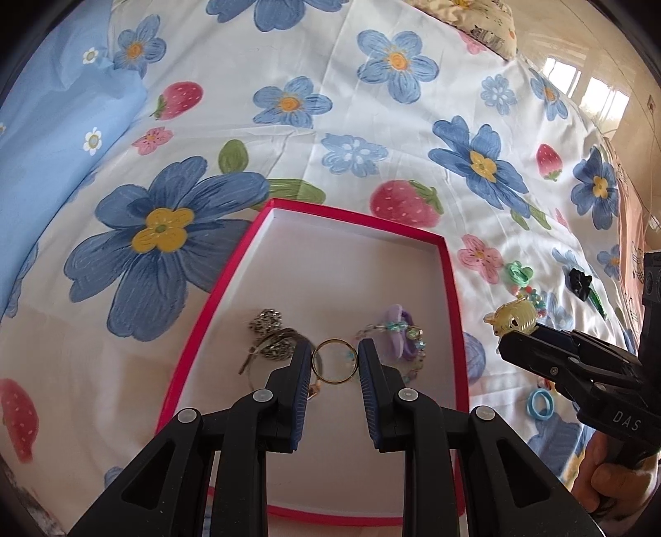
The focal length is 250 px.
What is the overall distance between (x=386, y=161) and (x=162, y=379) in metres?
0.431

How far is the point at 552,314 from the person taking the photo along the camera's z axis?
0.272 metres

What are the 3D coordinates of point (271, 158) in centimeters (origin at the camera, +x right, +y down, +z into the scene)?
(-9.7, -19.0, 34.7)

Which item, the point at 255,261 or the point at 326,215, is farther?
the point at 326,215

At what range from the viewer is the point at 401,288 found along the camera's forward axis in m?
0.259

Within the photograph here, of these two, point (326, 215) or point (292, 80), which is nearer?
point (326, 215)

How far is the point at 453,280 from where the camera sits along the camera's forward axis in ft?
0.786

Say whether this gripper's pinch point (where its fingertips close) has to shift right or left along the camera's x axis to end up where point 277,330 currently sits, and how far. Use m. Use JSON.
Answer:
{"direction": "left", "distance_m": 0.047}

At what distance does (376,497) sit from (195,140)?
515 mm

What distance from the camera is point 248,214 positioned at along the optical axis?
0.921 feet

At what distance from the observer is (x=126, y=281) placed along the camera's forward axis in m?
0.202

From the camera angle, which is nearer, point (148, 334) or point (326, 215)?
point (148, 334)

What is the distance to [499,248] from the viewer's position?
0.326 m

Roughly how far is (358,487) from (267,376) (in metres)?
0.110

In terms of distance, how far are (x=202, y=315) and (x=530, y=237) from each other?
20.29 inches

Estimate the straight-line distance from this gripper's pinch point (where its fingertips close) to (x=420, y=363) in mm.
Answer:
110

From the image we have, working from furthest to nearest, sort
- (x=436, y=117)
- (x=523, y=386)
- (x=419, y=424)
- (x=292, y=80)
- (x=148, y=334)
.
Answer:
1. (x=436, y=117)
2. (x=292, y=80)
3. (x=523, y=386)
4. (x=148, y=334)
5. (x=419, y=424)

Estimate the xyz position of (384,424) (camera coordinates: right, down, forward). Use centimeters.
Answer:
(1.6, 4.4, 7.0)

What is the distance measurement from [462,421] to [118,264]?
0.325 m

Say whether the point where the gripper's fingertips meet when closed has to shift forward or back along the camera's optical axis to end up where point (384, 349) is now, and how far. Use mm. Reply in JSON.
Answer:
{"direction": "forward", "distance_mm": 75}

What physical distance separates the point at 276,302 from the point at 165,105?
50.4 centimetres

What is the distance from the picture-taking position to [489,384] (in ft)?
0.648

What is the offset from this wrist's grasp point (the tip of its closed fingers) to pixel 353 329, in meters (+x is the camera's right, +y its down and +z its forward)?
(0.017, 0.007, 0.091)

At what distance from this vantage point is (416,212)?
343 millimetres

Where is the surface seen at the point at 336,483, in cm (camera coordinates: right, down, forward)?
(0.1, 14.1, 13.8)

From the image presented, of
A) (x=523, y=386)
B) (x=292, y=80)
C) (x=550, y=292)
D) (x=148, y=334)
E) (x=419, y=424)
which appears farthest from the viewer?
(x=292, y=80)

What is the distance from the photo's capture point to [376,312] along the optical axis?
23.7 cm
